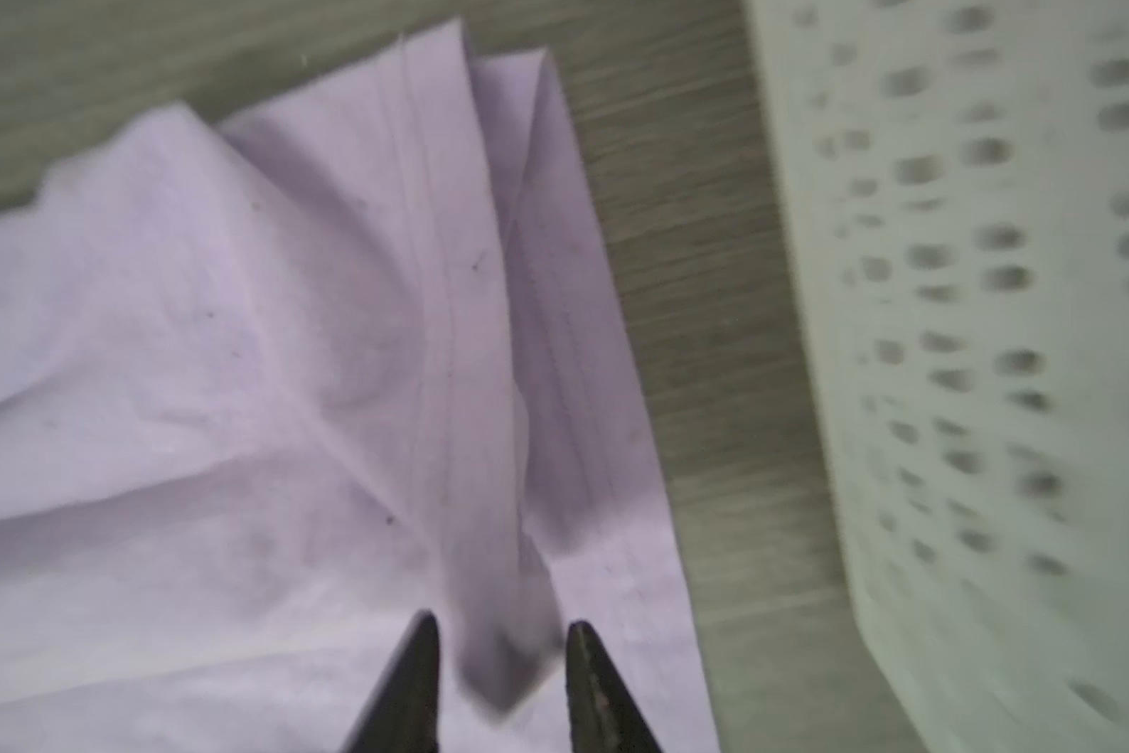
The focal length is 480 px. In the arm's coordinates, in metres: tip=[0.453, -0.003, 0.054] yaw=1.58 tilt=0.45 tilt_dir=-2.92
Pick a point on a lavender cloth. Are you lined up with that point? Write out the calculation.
Lavender cloth: at (252, 400)
Spot straight below the gripper: (518, 566)
Error right in the picture ≈ -0.062 m
Error up in the picture ≈ 0.044 m
Picture right, in the arm's axes = (cos(yaw), sin(yaw)) = (cos(1.58), sin(1.58)) = (-0.009, 1.000)
Picture up, in the arm's axes = (-sin(yaw), cos(yaw)) = (-1.000, -0.009)
Move = error right × picture right + error up × picture up = -0.062 × (-0.009, 1.000) + 0.044 × (-1.000, -0.009) = (-0.043, -0.062) m
Target = tip + move = (0.453, -0.003) + (-0.043, -0.062) = (0.410, -0.065) m
Length of the move = √((-0.043)² + (-0.062)²) = 0.075 m
Lined up (within 0.02 m)? 0.075 ≥ 0.02, so no
